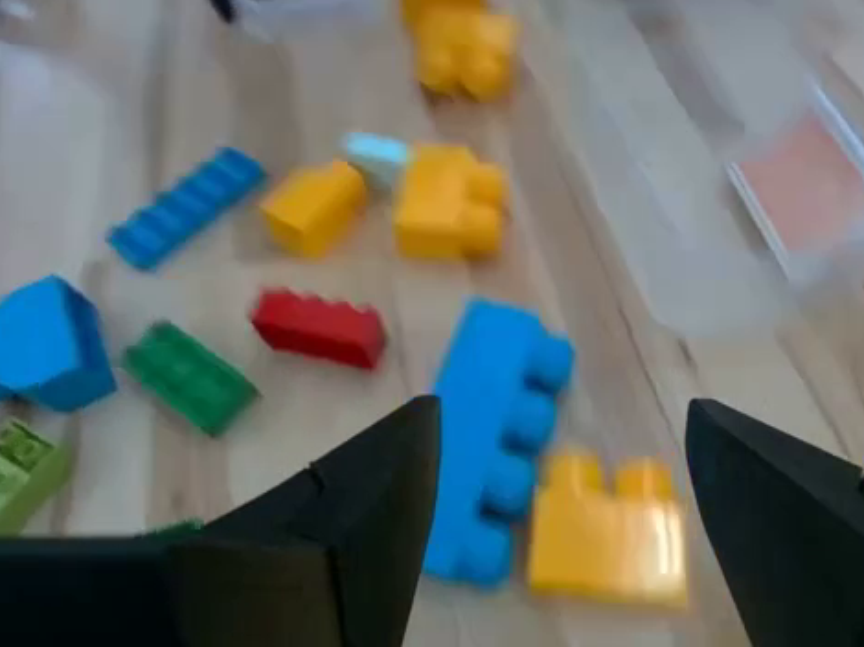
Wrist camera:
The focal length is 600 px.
What's the physical length of the red brick near (317, 329)?
Answer: It measures roughly 6.9 centimetres.
How far from the camera would you say the blue brick near (495, 436) is?
Answer: Looks like 27.0 centimetres.
Tell me the distance from the camera to the red brick near (317, 329).
Answer: The depth is 29.6 centimetres.
